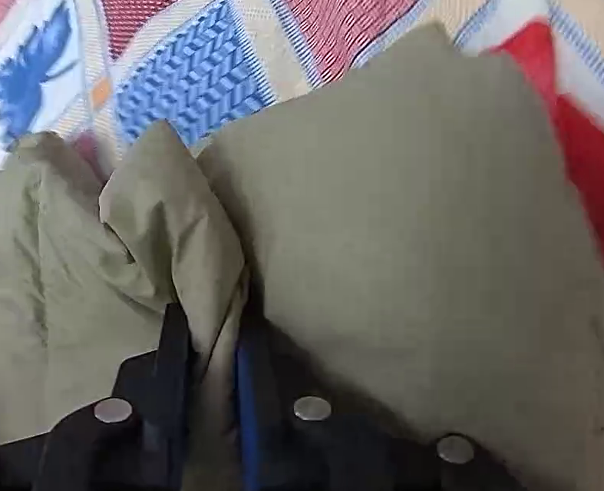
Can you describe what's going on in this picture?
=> A black gripper is pinching a fold of olive-green fabric between its jaws. The fabric is spread over a colorful patterned cloth with blue, red, white and cream areas. The view looks down closely from just behind the gripper.
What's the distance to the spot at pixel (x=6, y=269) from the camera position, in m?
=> It's 0.146m away.
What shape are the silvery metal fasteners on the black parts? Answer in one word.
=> Round
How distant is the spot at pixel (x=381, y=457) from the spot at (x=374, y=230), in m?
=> 0.066m or so.
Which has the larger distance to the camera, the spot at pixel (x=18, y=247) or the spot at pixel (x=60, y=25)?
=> The spot at pixel (x=60, y=25) is deeper.
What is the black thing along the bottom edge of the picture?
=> A robotic or hand-held gripper
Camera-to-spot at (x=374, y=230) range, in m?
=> 0.125m, roughly.
